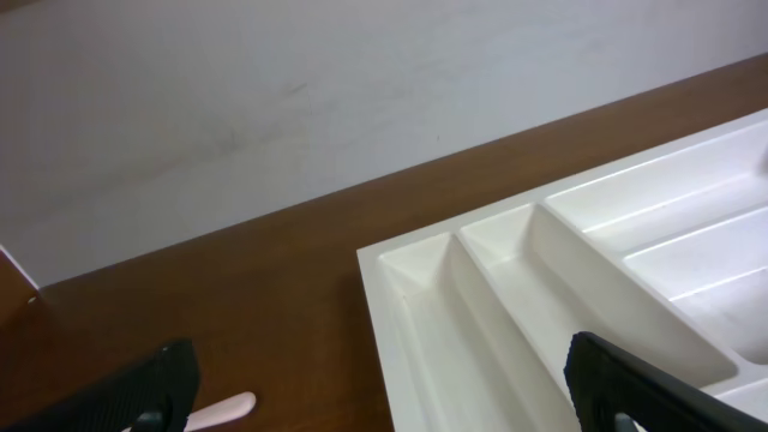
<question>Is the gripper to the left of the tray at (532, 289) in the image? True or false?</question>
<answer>true</answer>
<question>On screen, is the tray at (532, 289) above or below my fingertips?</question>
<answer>above</answer>
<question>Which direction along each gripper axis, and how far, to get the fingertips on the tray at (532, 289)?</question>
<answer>right: 12.8 cm / down: 13.5 cm / forward: 20.7 cm</answer>
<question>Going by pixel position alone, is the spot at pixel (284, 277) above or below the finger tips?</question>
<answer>above</answer>
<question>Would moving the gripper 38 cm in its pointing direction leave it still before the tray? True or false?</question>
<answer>false</answer>
